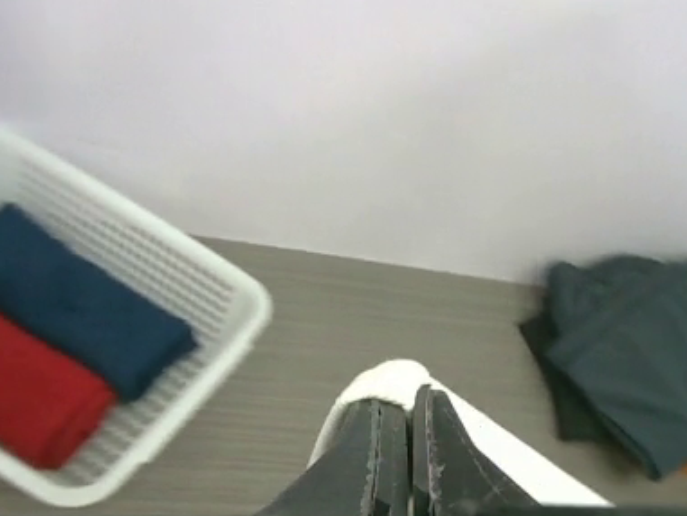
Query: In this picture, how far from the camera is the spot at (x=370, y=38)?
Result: 65.5 cm.
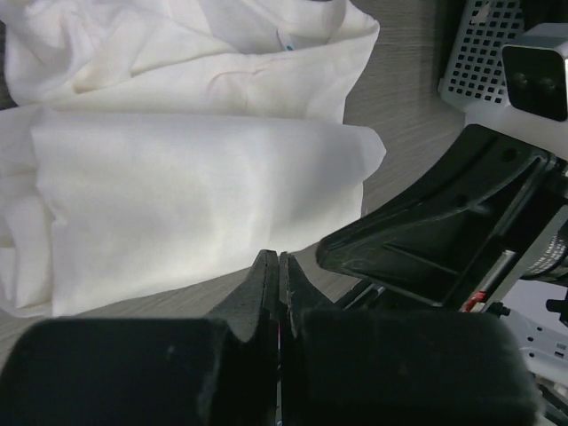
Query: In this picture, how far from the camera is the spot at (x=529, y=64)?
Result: 18.8 cm.
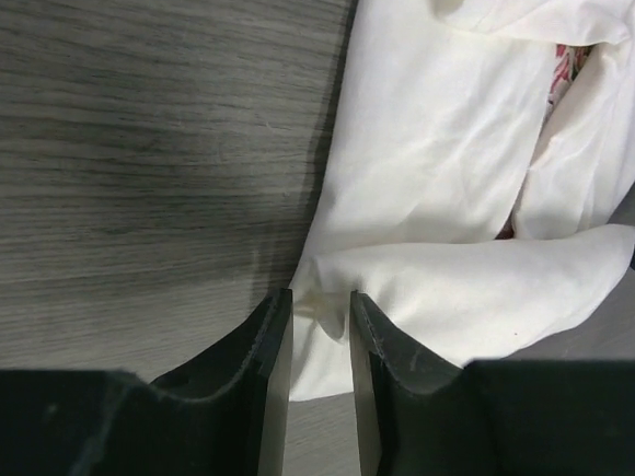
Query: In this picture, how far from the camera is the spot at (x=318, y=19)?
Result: 13.0 cm.
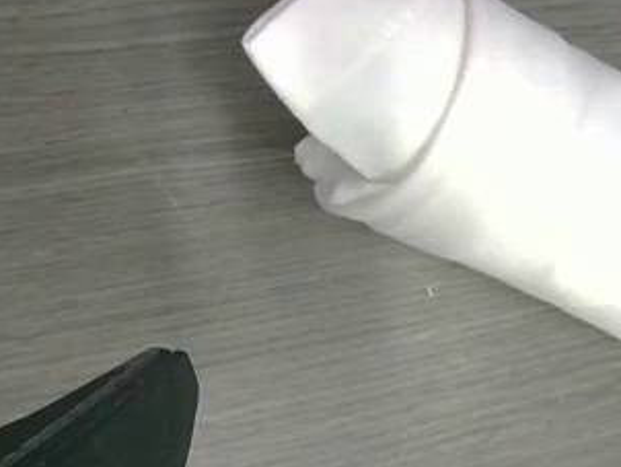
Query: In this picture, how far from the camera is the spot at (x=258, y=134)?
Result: 25.3 cm.
